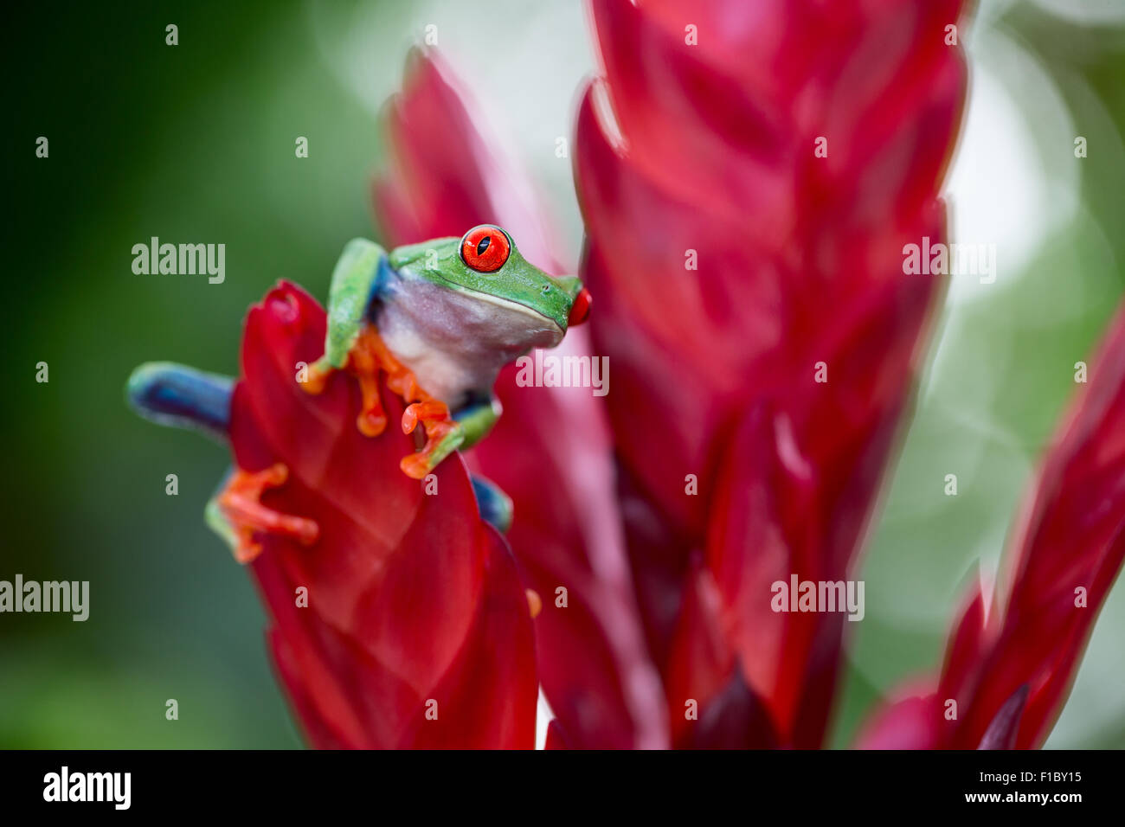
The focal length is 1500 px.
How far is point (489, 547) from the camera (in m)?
0.134
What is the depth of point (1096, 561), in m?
0.134
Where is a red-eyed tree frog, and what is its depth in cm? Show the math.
Position in the image: (398, 339)
Edges: (156, 419), (574, 278)
Size in pixels = √((574 − 156)² + (419 − 278)²) = 441 px
Physical size ≈ 5.2 cm
Depth = focal length × physical size ÷ size in pixels = 1500 × 5.2 ÷ 441 = 17.7 cm
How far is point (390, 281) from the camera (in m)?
0.188
